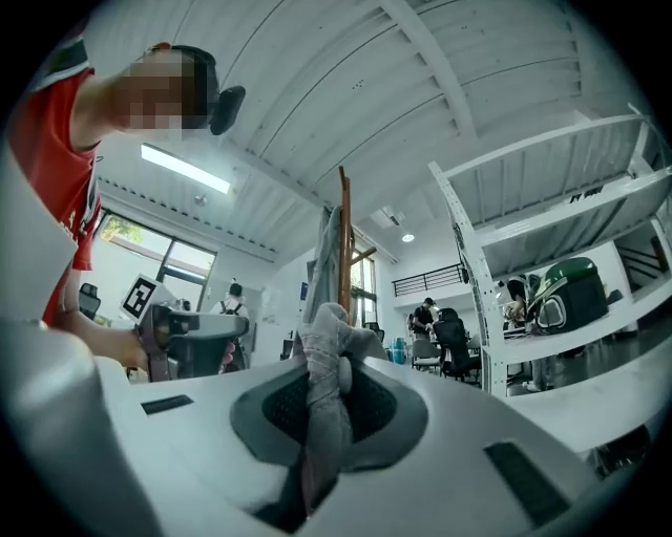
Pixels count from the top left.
Taking the coat rack at pixel column 343, row 236 as the reference, point column 462, row 353 is farther away by 3.3 ft.
As the crow flies, the coat rack at pixel column 343, row 236 to point column 269, row 282 is 10.2 ft.
In the comparison between point column 285, row 185 and point column 269, row 282, the closer to the camera is point column 285, row 185.
The depth of point column 425, row 232 is 18.6 ft.
The distance between the camera and point column 362, row 174 comes out to 5.6 ft.
In camera coordinates, point column 462, row 337 has a depth of 5.1 ft.
The picture puts point column 410, row 296 at a depth of 19.9 ft.
